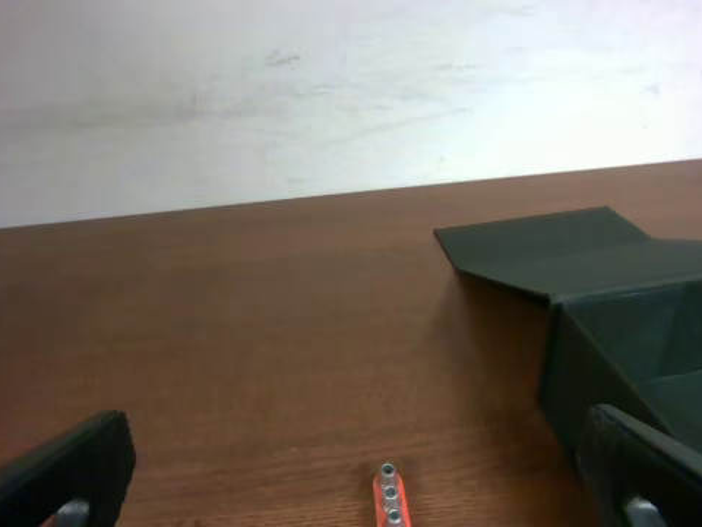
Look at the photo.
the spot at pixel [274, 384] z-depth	35 centimeters
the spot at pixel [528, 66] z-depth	56 centimeters
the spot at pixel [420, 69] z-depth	56 centimeters
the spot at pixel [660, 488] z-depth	7 centimeters
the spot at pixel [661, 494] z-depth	7 centimeters
